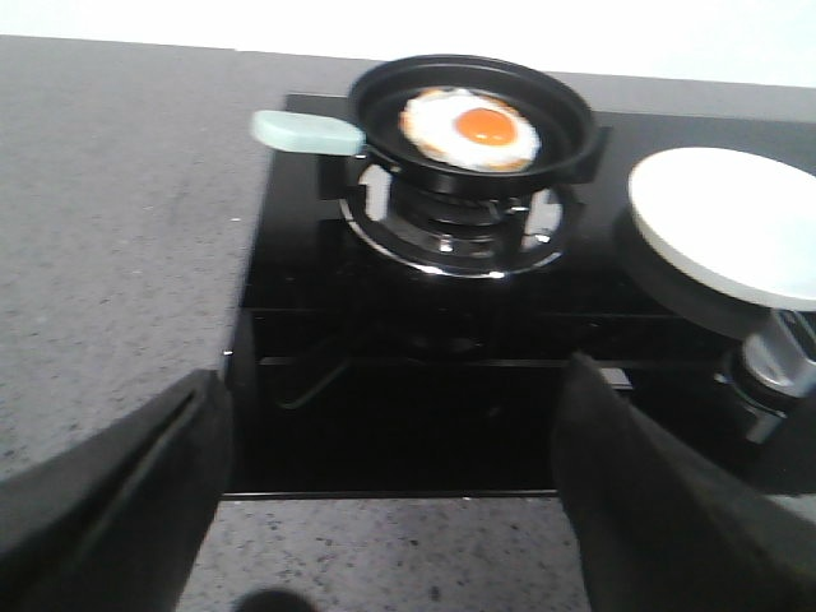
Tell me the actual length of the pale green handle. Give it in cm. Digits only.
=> 6.2
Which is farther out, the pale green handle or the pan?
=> pan
